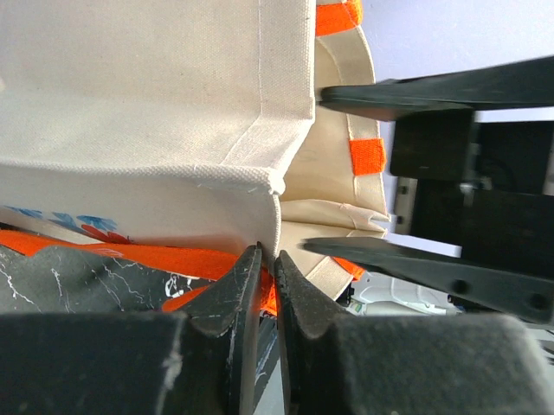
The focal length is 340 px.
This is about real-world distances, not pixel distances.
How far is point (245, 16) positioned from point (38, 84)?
0.137 meters

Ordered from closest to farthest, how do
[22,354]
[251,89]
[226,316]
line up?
[22,354] → [226,316] → [251,89]

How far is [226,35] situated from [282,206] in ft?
0.751

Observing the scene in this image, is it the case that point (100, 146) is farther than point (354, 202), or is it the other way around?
point (354, 202)

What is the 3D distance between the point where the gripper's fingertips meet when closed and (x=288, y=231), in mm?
190

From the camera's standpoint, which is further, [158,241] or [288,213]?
[288,213]

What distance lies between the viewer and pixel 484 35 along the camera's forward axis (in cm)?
61.9

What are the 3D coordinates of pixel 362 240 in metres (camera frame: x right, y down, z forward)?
(0.052, 0.018, 0.192)

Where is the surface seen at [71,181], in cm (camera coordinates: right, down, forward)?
(-8.4, -1.2, 14.2)

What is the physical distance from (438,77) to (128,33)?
15.6cm

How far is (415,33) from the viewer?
2.160ft

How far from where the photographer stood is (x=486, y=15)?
0.604 m

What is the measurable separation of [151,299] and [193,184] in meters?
0.324

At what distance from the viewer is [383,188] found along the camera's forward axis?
1.143ft

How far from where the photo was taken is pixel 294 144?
0.453 feet

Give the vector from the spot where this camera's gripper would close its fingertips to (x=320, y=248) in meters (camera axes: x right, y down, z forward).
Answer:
(0.027, 0.001, 0.025)

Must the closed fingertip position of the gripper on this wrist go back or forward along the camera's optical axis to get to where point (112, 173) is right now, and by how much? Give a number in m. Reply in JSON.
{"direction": "back", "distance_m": 0.027}

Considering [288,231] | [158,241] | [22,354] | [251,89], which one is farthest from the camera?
[288,231]

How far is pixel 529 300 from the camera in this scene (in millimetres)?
156

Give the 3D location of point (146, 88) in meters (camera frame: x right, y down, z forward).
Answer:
(-0.064, -0.063, 0.175)

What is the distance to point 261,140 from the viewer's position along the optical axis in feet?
0.480

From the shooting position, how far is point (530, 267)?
0.547 feet

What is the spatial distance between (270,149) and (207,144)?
3.2 cm

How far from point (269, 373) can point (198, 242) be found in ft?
1.907

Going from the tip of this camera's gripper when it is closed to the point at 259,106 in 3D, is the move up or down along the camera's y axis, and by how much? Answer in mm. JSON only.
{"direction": "up", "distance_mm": 68}

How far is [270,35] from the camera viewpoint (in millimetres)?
146

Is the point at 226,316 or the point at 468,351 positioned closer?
the point at 468,351
